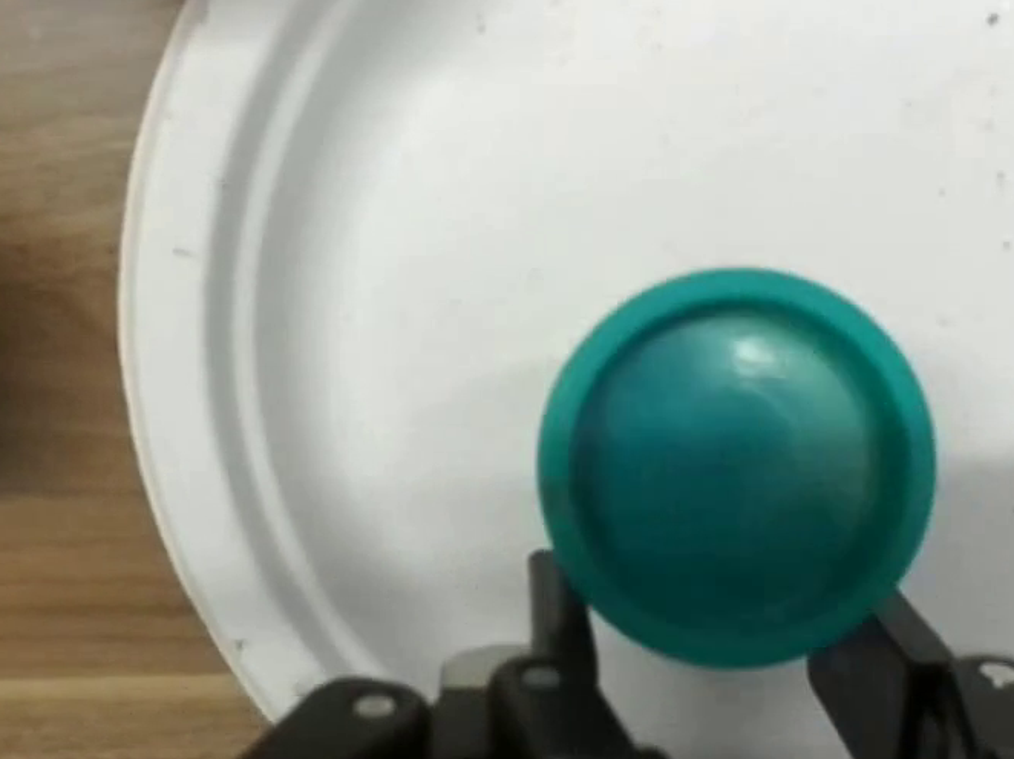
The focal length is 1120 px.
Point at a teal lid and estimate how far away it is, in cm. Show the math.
Location: (735, 453)
Edges: (735, 270), (735, 666)
Size in pixels = 666 - 270 = 396 px
Physical size ~ 5.0 cm
Distance = focal length * physical size / size in pixels = 1120 * 5.0 / 396 = 14.1 cm
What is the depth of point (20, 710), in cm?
22.6
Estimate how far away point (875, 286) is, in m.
0.19
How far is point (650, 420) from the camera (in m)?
0.14
